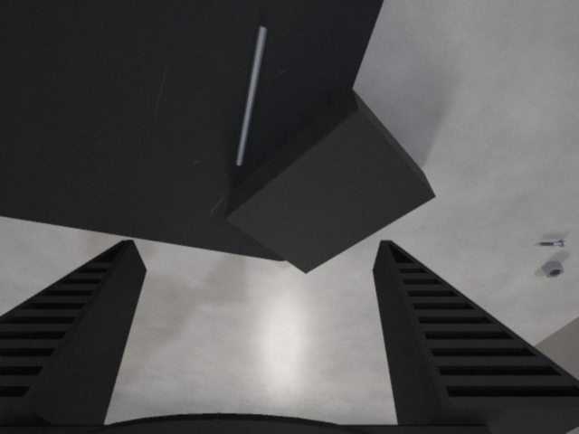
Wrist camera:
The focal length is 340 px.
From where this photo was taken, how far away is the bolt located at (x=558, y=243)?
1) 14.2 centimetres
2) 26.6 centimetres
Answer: 2)
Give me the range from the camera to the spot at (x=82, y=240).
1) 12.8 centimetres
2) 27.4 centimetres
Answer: 2)
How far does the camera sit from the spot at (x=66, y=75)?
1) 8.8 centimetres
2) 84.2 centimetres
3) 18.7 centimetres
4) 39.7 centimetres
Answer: 3)
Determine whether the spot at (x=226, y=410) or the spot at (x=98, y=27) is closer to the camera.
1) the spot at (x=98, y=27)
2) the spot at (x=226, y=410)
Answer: 1)
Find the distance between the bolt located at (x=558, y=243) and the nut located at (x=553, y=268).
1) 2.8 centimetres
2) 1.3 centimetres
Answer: 1)
